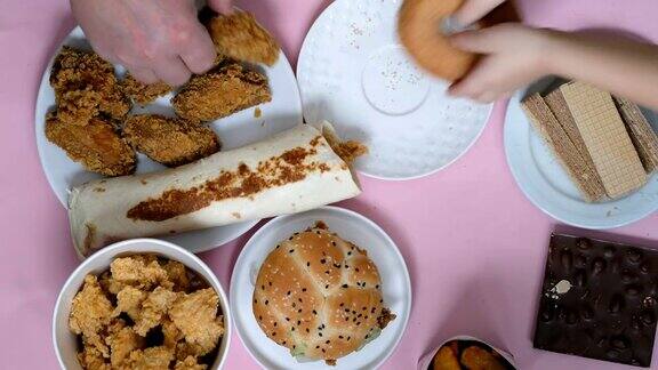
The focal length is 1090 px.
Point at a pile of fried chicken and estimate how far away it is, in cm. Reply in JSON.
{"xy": [155, 135], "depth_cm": 92.7}
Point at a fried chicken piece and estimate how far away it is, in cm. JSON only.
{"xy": [221, 93], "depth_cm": 92.9}
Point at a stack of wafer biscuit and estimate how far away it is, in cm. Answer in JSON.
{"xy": [595, 138], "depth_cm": 96.4}
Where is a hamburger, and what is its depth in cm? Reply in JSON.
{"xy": [319, 296], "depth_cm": 90.7}
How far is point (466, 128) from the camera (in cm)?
96.5
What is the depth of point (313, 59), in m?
0.964
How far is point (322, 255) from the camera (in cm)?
91.1
